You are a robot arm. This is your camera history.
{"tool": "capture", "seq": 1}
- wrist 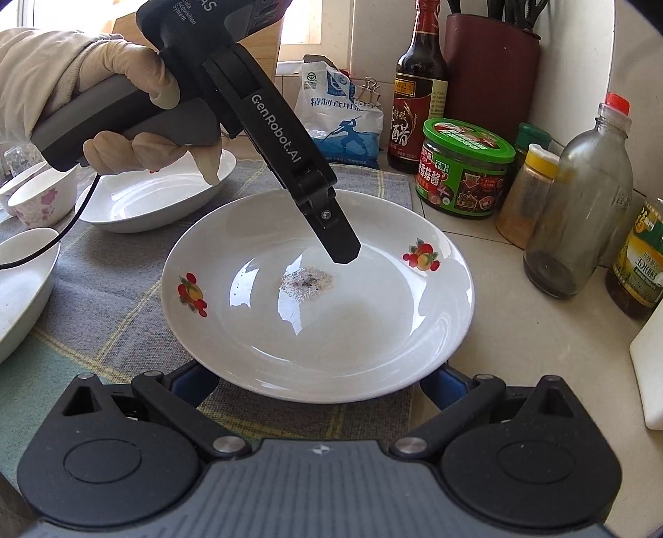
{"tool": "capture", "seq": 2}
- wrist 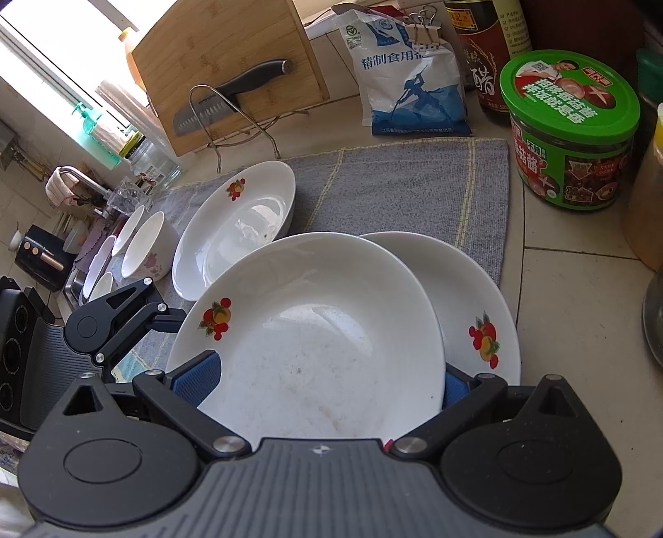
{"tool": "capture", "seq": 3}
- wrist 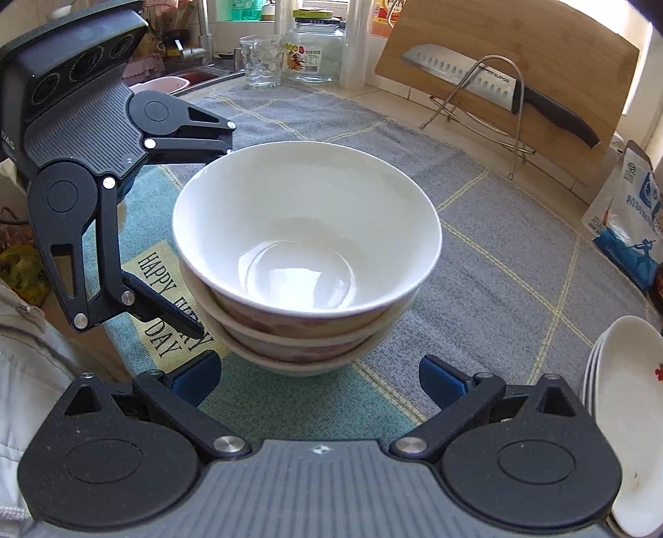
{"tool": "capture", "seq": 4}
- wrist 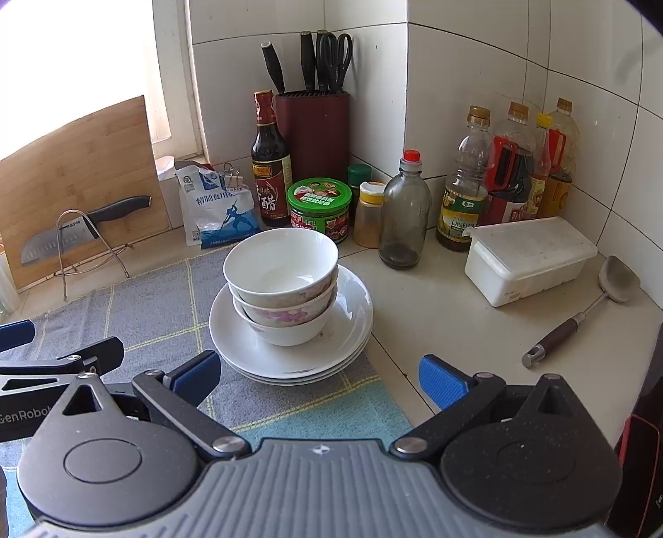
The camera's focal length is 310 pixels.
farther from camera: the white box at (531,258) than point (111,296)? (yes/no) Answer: no
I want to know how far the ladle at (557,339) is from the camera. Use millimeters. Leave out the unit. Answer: 307
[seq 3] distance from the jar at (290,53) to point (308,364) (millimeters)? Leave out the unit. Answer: 554
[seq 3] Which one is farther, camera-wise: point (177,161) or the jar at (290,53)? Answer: jar at (290,53)
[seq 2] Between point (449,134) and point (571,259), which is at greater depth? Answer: point (449,134)
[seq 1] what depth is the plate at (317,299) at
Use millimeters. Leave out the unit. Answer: 189
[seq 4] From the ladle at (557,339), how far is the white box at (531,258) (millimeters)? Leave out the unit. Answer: 113
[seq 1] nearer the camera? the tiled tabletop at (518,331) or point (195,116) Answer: point (195,116)
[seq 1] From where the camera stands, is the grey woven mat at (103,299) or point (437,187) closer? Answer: grey woven mat at (103,299)
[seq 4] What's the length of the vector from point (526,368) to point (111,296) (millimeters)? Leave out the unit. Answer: 616
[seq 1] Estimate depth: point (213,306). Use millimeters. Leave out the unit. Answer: 173
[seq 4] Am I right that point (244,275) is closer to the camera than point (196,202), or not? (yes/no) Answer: yes
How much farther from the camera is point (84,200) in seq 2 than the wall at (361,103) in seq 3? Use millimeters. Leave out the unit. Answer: 669
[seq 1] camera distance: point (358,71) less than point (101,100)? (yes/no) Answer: no
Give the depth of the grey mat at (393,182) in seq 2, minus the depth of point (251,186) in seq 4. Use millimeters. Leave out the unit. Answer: -323
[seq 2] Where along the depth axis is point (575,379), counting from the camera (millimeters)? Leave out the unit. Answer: 122
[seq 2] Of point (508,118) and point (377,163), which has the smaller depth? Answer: point (508,118)
